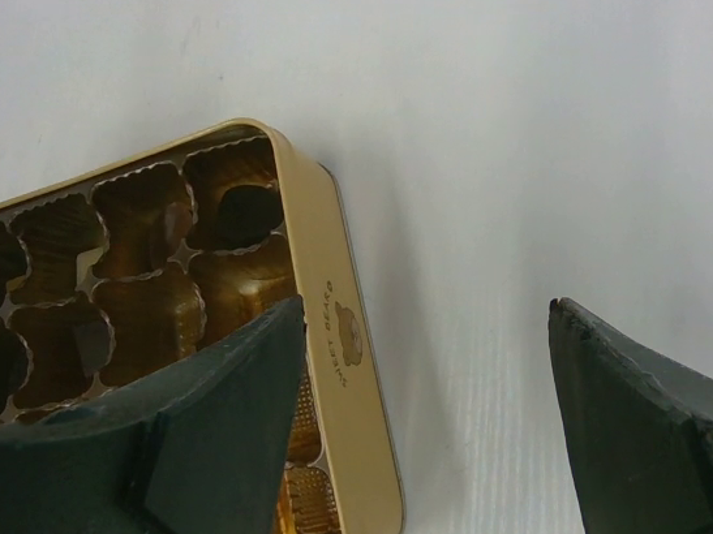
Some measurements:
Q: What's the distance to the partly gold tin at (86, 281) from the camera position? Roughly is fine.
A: It's roughly 22 cm from the lens.
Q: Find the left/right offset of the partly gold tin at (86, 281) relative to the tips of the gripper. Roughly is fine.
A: Close to 13 cm to the left.
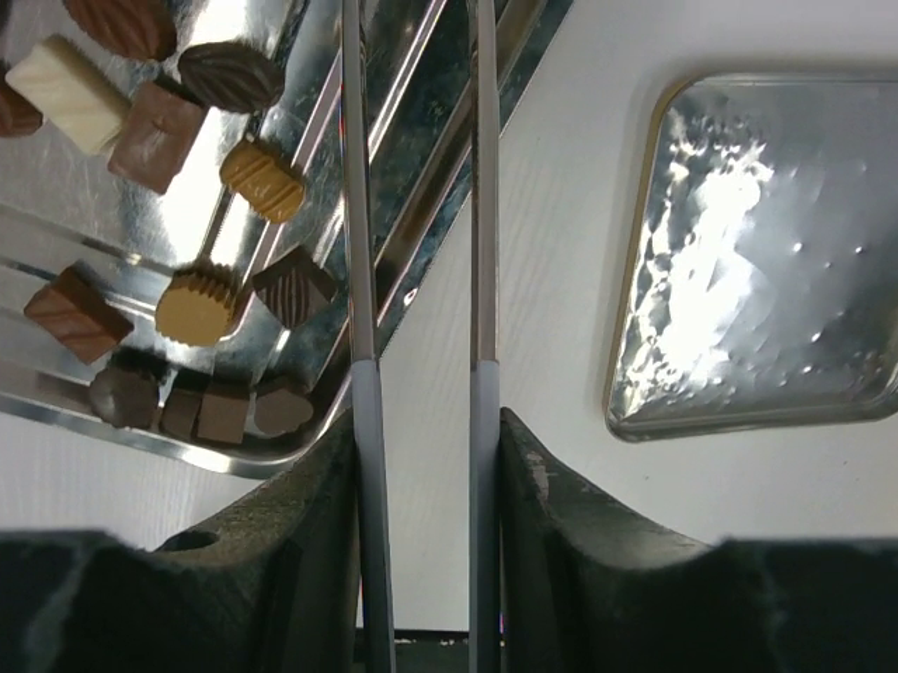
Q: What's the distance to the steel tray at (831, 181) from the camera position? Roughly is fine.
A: It's roughly 28 cm from the lens.
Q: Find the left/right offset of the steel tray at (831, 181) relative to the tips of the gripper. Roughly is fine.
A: Close to 18 cm to the right.
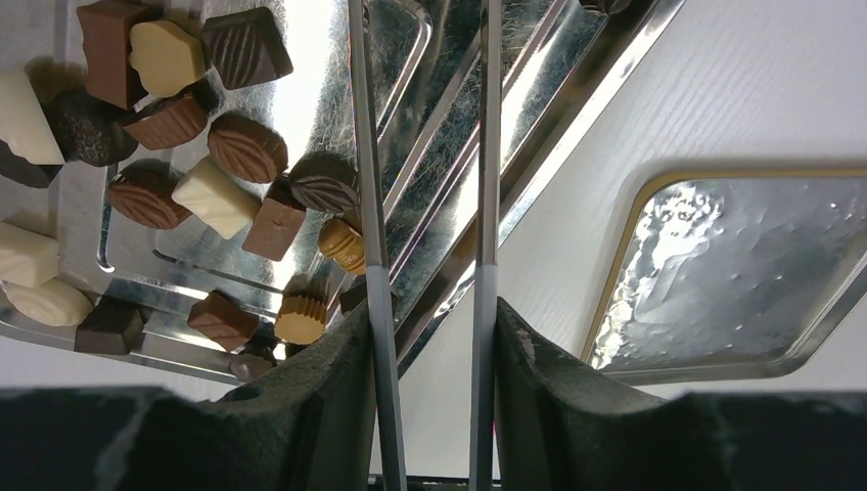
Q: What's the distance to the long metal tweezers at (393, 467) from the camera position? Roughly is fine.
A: It's roughly 12 cm from the lens.
